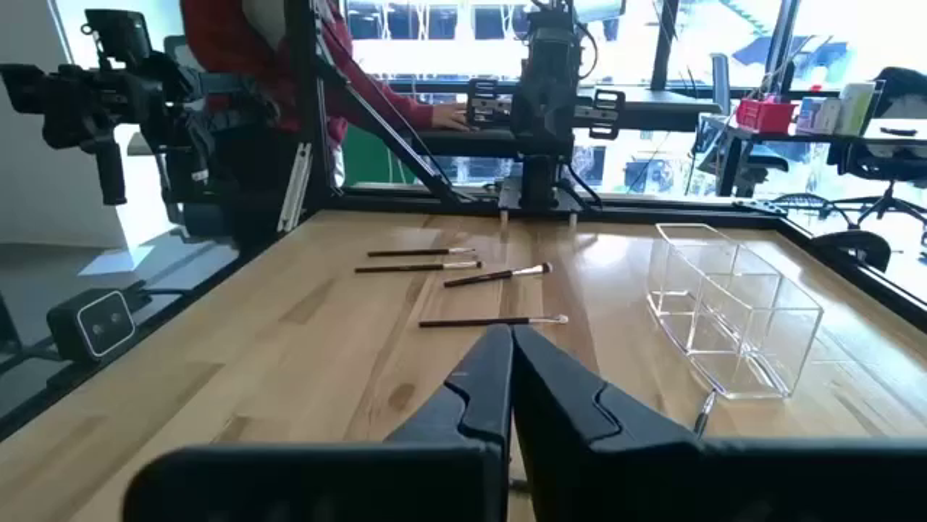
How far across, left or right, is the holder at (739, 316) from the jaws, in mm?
Maybe 254 millimetres to the right.
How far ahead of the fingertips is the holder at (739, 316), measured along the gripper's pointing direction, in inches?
12.7 inches.
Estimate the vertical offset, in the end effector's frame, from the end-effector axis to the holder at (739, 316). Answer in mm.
It's 160 millimetres down.
